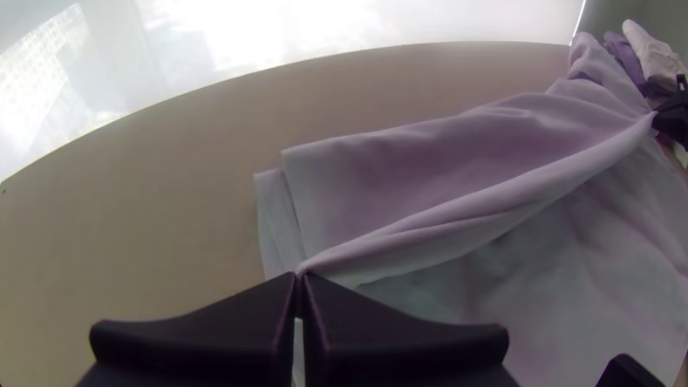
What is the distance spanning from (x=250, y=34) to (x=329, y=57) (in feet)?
0.735

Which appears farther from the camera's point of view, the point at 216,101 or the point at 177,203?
the point at 216,101

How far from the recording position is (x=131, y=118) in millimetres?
251

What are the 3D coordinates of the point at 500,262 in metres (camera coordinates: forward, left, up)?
(0.186, -0.111, -0.046)

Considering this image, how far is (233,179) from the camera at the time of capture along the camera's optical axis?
20.8 cm

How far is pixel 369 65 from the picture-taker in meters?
0.305

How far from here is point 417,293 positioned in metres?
0.166

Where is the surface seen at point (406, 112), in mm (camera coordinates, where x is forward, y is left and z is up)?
(260, -58, 73)

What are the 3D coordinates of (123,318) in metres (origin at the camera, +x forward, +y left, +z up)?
(0.140, 0.137, -0.080)

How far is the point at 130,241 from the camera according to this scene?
0.172 metres

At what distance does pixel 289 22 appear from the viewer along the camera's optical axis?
451mm

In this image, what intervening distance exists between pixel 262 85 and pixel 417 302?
0.239m

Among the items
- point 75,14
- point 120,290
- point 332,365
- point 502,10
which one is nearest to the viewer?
point 332,365

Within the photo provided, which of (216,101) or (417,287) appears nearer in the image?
(417,287)

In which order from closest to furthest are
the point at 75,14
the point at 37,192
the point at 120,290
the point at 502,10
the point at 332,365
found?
the point at 332,365
the point at 120,290
the point at 37,192
the point at 75,14
the point at 502,10

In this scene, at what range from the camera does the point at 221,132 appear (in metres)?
0.237

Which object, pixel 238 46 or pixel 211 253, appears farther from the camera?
pixel 238 46

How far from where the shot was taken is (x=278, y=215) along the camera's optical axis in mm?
190

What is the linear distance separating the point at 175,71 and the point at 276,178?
387 mm

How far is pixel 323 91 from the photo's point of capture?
273 mm

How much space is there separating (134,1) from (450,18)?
0.586 metres

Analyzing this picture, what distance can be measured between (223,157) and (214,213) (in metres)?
0.052

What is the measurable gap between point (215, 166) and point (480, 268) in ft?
0.672
